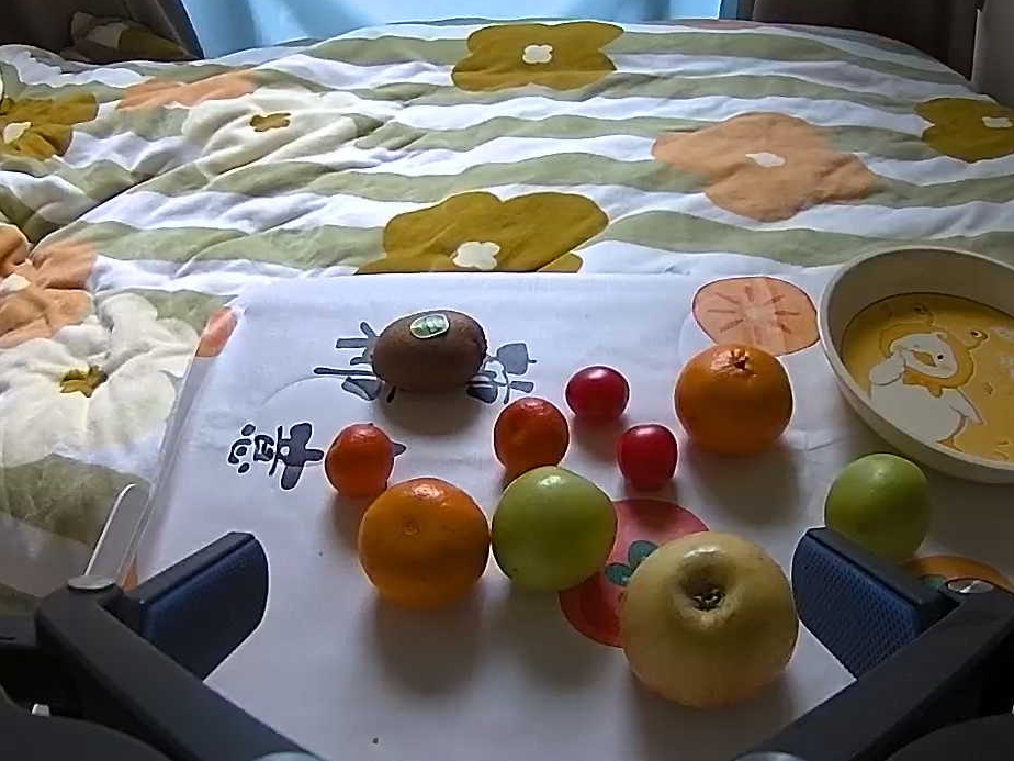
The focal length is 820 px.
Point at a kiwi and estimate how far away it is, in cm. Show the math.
Position in the image: (430, 351)
Edges: (371, 351), (485, 351)
Size in the image = 485 - 371 = 114 px
Actual size ≈ 6.5 cm
Distance = focal length · actual size / size in the image = 820 · 6.5 / 114 = 46.8 cm
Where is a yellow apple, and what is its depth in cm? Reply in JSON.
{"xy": [710, 625], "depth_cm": 29.1}
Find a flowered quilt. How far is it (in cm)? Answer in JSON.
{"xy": [40, 219], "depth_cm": 100.8}
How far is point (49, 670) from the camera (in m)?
0.085
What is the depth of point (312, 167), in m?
1.083
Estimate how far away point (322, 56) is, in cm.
134.3
